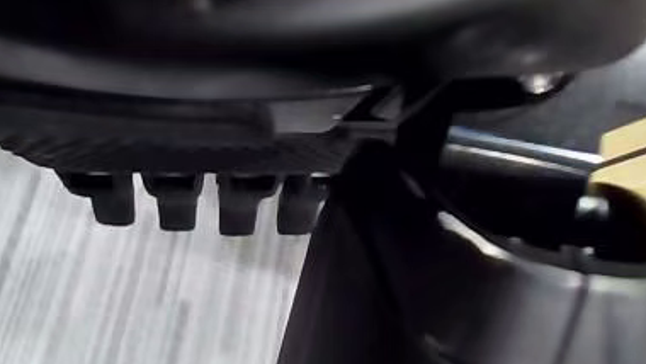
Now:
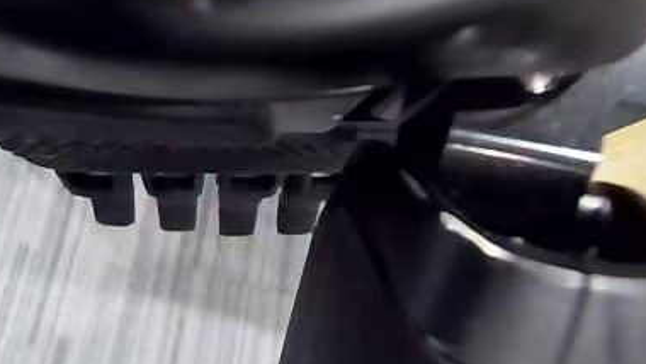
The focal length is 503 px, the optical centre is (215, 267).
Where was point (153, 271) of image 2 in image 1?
[263, 244]
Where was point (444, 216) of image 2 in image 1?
on the gripper
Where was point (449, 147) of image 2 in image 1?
on the gripper
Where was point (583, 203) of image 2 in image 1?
on the gripper
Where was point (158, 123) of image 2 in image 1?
on the gripper
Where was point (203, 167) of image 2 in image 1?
on the gripper
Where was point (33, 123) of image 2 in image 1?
on the gripper
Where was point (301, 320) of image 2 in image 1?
on the gripper
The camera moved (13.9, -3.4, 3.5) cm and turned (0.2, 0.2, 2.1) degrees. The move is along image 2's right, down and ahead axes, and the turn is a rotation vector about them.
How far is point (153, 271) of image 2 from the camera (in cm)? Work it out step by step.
In image 1: (263, 244)
Lens distortion: small
Corrected for the turn = (263, 244) rotated by (-0.2, -0.2, -2.1) degrees = (260, 244)
Disparity in x = 260 - 153 = 107 px
Pixels from centre = 260 - 215 = 45 px
Depth = (focal length · move right - pixels from centre · move ahead) / disparity = (503 · 13.9 - 45 · 3.5) / 107 = (6991.7 - 157.5) / 107 = 6834.2 / 107 = 63.9 cm
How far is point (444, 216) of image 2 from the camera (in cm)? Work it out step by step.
In image 1: it moves with the camera, so can't triangulate
Depth by eye ≈ 4.7 cm
